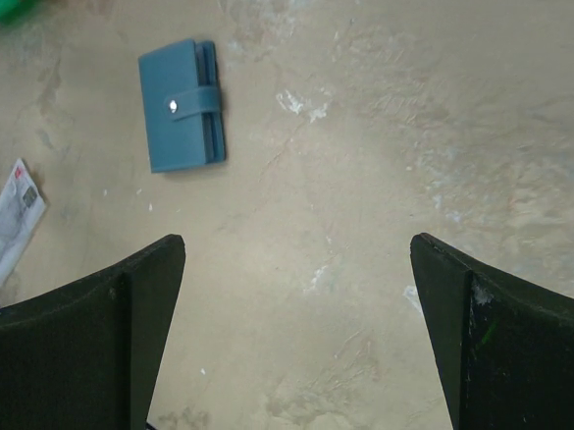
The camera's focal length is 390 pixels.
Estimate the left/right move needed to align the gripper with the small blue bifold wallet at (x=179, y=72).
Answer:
Left: 9.9 cm.
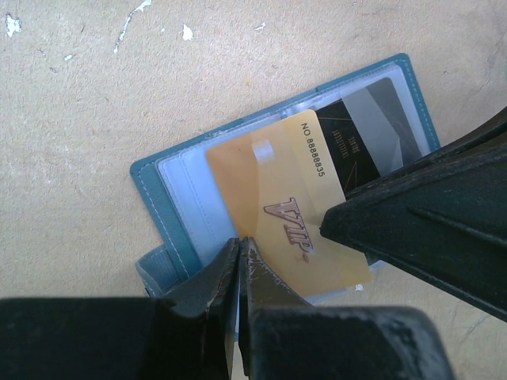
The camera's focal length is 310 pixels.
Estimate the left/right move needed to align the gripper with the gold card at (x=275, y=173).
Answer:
Right: 1.7 cm.
